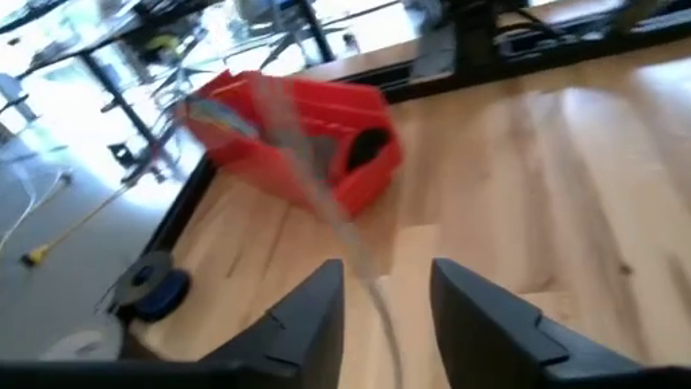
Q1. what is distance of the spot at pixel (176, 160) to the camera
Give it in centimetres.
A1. 297.4 centimetres.

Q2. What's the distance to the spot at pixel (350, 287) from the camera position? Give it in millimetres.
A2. 374 millimetres.

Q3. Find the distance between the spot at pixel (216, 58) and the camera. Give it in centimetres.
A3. 330.3 centimetres.

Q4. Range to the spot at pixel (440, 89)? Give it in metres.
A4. 0.558 metres.

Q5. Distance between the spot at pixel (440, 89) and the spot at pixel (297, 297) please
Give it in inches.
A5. 20.4 inches.

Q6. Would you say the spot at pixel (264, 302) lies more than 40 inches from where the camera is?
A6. No.

